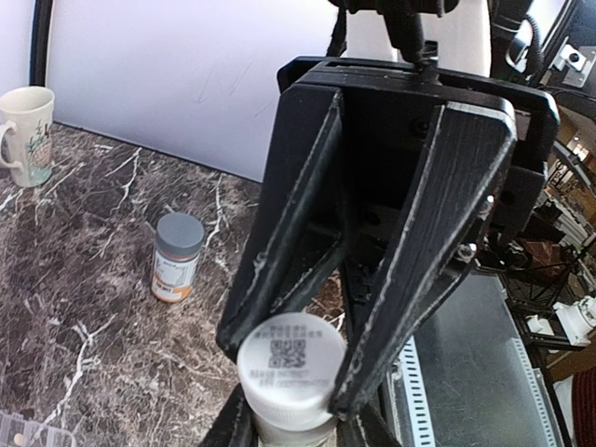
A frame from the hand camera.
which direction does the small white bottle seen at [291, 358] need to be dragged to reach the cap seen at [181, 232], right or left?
Left.
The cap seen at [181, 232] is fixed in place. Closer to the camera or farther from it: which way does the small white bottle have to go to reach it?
Farther.
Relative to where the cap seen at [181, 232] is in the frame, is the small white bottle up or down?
Down.
